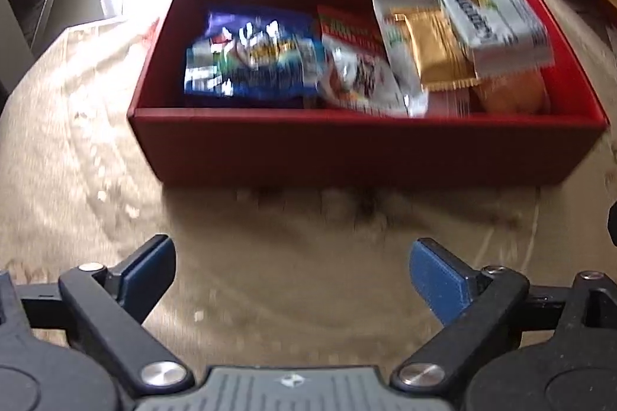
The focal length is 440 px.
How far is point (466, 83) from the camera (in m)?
0.25
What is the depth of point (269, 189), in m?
0.27
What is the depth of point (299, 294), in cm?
23.2
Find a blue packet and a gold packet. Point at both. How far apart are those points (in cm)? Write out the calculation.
Blue packet: pixel (263, 54), depth: about 25.8 cm
Gold packet: pixel (443, 68), depth: about 25.8 cm
Offset across the image: about 11.1 cm
Depth offset = 25.8 - 25.8 = 0.0 cm
Total distance = sqrt(offset across the image^2 + depth offset^2) = sqrt(11.1^2 + 0.0^2) = 11.1 cm
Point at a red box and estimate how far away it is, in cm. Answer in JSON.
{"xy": [190, 148], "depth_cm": 23.9}
